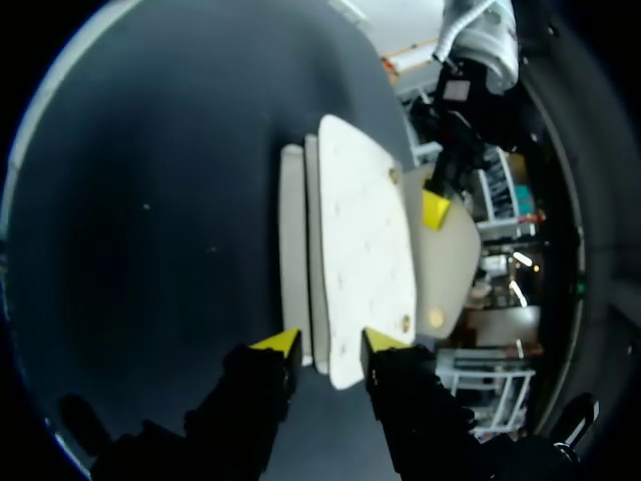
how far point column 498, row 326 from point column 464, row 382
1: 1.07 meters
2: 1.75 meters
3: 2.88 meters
2

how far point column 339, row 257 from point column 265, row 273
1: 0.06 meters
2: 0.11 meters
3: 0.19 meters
1

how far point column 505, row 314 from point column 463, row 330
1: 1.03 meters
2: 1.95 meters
1

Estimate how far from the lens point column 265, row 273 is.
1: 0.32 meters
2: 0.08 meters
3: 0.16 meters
3

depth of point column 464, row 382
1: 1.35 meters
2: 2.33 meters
2

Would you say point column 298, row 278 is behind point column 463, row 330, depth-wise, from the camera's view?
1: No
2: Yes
1

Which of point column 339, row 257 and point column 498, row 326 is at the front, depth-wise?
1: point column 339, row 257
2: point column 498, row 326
1

